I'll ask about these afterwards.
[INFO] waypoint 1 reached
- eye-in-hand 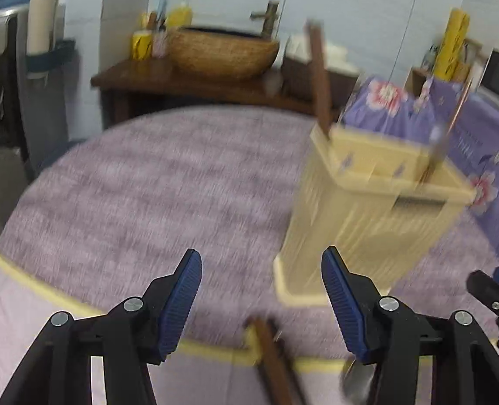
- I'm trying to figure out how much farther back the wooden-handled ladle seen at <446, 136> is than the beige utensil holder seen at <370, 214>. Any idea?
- 27 mm
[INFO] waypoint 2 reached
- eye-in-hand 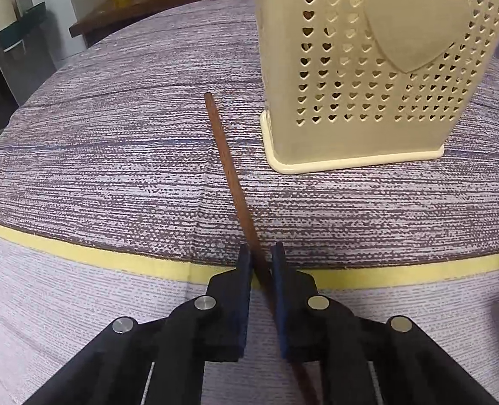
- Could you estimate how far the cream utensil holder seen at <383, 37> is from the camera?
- 84 mm
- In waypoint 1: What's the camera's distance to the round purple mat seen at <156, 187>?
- 341 mm
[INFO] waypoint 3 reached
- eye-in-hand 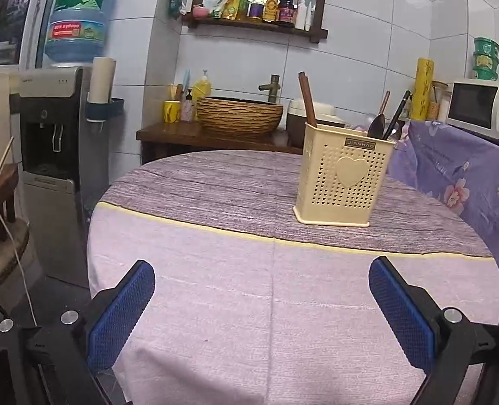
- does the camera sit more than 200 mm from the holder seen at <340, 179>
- yep
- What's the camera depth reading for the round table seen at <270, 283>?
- 287 mm
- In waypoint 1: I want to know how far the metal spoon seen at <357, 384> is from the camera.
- 175 mm
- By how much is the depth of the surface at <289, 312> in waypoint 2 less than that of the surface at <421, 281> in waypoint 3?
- 214 mm
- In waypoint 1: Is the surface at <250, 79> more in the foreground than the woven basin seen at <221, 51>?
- nope
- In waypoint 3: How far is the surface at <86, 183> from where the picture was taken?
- 921 mm
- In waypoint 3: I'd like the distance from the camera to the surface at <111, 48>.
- 890 mm
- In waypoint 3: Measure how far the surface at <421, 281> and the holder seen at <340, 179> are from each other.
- 199 mm
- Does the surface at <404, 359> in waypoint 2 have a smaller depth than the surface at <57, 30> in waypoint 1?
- yep
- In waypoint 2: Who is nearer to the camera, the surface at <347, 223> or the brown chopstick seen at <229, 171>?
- the surface at <347, 223>
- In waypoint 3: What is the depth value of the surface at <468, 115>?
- 840 mm
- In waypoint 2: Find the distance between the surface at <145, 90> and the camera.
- 227 mm
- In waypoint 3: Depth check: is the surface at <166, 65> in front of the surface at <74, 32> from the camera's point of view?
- nope
